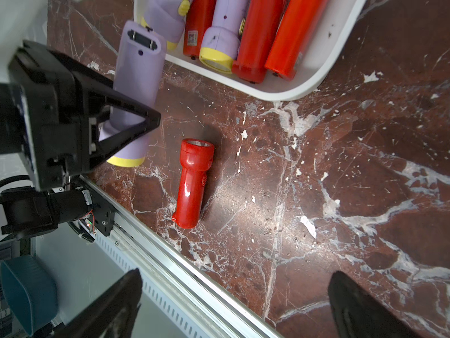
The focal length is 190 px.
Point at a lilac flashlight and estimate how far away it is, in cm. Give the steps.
Position in the image: (218, 55)
Endpoints: (206, 30), (238, 37)
Size in pixels = sqrt((238 - 206)**2 + (37 - 30)**2) = 33 px
Actual size ~ 3.6 cm
Depth = focal length * actual size / size in pixels = 190 * 3.6 / 33 = 20.7 cm
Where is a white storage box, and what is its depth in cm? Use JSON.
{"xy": [328, 35], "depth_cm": 19.6}
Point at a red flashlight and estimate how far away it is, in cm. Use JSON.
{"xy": [197, 150], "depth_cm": 24.3}
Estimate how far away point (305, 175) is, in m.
0.223
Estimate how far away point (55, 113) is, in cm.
10.9
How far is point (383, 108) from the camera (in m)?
0.184
